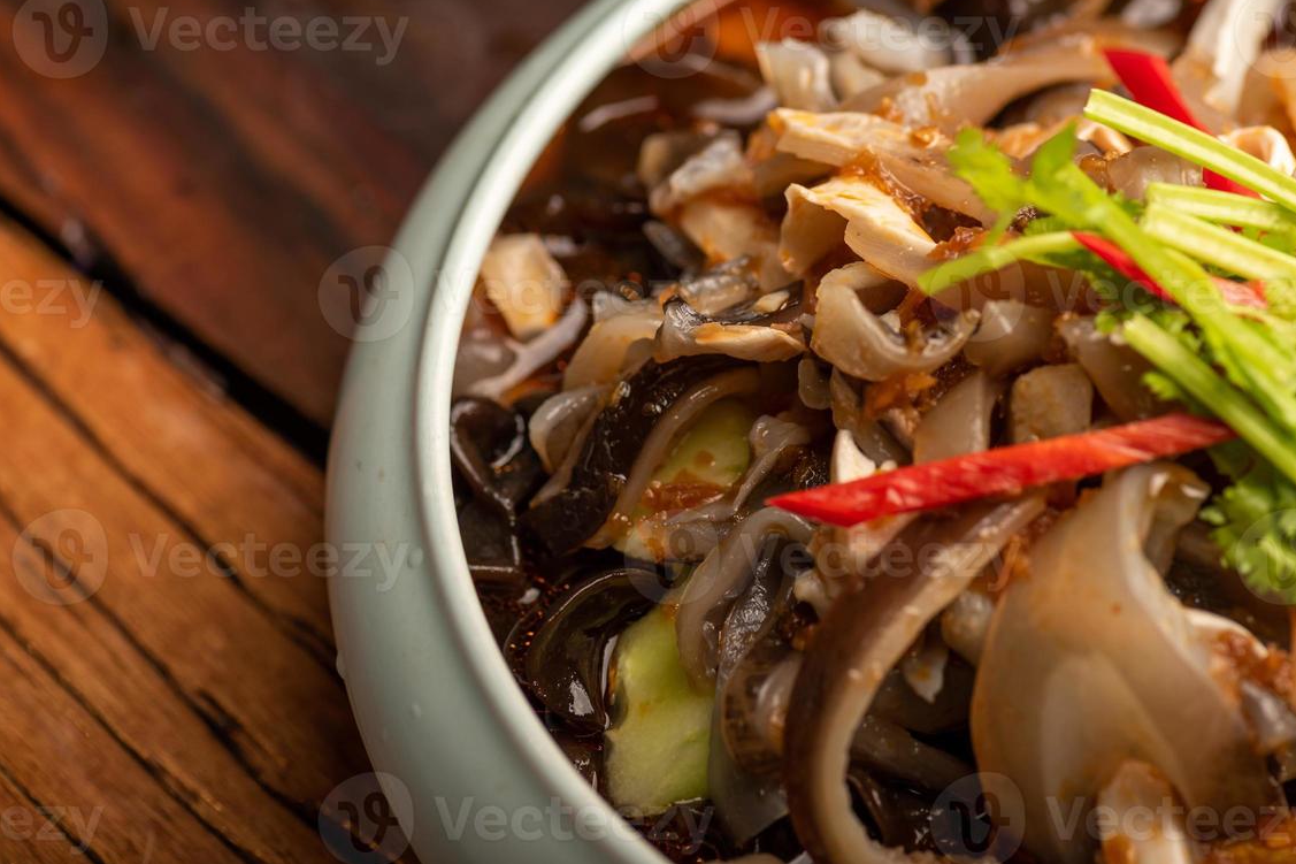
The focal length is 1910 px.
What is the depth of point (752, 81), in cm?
26.6
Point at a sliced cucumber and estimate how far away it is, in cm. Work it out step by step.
Location: (654, 721)
Edge pixels: (651, 612), (659, 811)
Size in the image = √((659 − 651)² + (811 − 612)²) = 199 px
Real size ≈ 2.2 cm
Distance = focal length × real size / size in the image = 1910 × 2.2 / 199 = 21.1 cm
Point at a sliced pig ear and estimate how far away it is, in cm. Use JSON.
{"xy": [1109, 670], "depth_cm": 19.0}
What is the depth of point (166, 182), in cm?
31.0
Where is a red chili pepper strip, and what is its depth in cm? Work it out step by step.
Location: (1006, 469)
Edge pixels: (769, 504), (1226, 426)
Size in the image = √((1226 − 769)² + (504 − 426)²) = 464 px
Real size ≈ 4.7 cm
Distance = focal length × real size / size in the image = 1910 × 4.7 / 464 = 19.3 cm
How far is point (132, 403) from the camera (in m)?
0.288
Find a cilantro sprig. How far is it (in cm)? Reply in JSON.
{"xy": [1202, 367], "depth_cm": 19.0}
